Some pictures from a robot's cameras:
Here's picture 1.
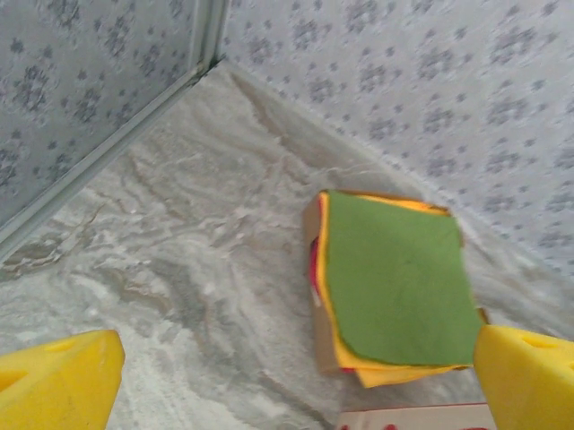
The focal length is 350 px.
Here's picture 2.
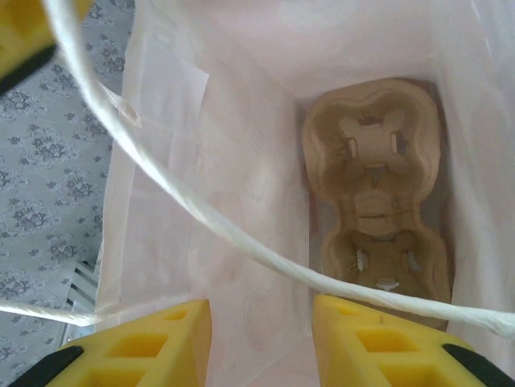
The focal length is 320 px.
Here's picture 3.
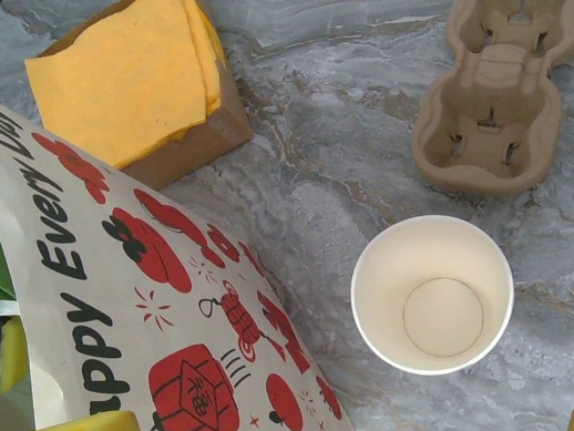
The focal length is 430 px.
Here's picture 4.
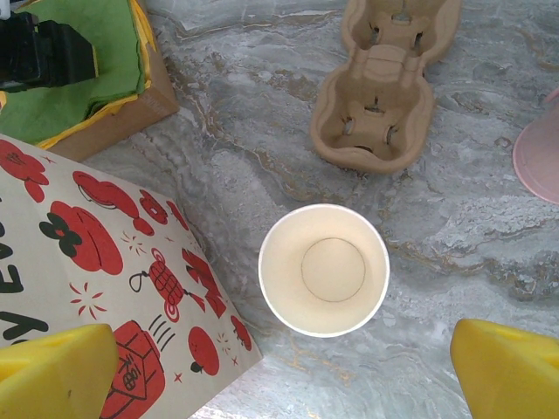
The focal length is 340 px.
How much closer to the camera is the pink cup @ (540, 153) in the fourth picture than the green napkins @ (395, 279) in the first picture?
12.7 cm
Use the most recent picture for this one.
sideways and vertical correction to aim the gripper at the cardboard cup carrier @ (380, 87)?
right by 9.8 cm and up by 3.8 cm
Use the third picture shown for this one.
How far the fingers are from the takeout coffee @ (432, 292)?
25.4 cm
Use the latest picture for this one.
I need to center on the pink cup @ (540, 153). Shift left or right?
right
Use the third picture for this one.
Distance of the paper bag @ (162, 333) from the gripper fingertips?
11.9 cm
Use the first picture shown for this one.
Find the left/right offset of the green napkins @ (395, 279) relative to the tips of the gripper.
right by 11.6 cm
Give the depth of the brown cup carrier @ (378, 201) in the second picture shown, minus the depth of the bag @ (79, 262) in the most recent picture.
8.1 cm
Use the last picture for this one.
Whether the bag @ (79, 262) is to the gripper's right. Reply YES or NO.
NO
